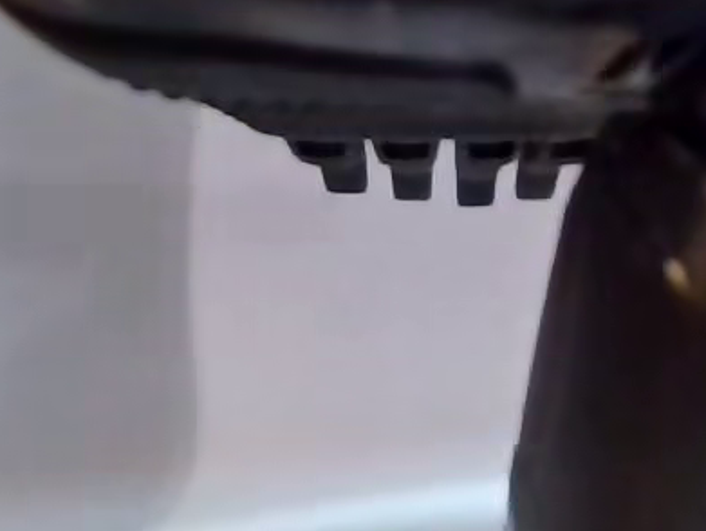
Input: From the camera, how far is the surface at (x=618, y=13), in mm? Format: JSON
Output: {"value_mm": 44}
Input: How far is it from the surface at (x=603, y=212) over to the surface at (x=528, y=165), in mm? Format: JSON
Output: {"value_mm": 35}
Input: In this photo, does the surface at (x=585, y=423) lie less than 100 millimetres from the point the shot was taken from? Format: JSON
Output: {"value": true}
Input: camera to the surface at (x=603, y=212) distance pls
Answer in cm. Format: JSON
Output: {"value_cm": 5.7}
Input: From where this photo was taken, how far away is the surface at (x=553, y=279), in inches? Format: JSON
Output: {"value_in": 2.6}
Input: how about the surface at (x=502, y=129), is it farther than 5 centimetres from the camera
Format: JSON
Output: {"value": true}
